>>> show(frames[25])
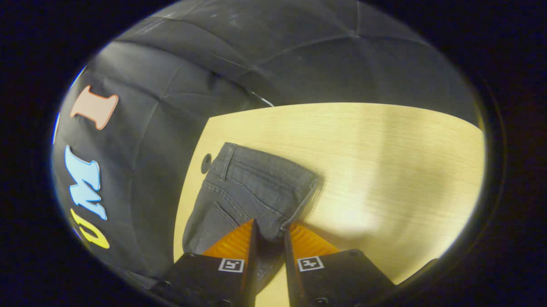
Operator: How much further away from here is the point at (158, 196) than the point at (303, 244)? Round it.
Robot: approximately 37 cm
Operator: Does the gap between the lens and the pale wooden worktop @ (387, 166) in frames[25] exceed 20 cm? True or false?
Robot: false
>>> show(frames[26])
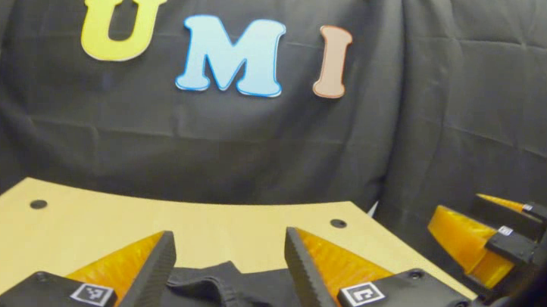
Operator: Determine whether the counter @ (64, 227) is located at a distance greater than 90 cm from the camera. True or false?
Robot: false
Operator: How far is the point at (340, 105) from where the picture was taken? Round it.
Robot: approximately 99 cm
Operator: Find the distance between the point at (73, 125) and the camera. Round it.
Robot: approximately 75 cm
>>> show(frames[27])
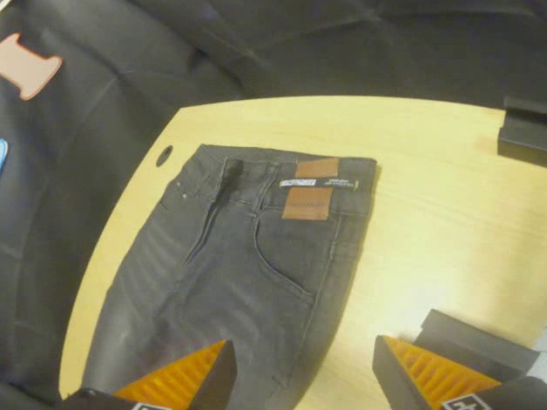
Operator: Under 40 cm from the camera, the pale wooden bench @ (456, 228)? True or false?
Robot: true
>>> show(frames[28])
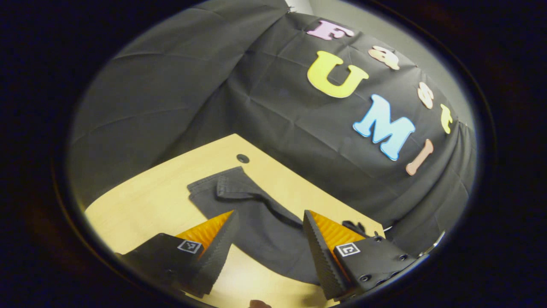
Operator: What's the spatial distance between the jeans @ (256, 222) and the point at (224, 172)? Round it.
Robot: approximately 22 cm
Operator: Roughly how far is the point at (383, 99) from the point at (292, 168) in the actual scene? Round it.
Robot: approximately 84 cm
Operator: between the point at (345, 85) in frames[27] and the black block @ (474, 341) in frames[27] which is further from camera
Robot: the point at (345, 85) in frames[27]
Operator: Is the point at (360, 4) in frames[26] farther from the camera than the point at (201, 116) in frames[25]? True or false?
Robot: true
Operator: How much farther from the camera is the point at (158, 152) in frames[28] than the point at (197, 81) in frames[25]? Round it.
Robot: 35 cm
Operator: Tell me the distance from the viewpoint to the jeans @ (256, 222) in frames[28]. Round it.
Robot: approximately 34 cm
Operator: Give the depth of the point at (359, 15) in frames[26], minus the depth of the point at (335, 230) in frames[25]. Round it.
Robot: 84 cm
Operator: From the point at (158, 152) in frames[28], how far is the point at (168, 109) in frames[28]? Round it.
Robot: approximately 42 cm
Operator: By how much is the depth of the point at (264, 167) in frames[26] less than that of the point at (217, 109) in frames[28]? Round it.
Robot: 16 cm
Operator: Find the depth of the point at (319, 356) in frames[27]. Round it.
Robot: approximately 16 cm
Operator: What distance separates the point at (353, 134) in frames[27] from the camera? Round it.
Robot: approximately 26 cm
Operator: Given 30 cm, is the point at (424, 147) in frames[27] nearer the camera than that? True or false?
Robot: true
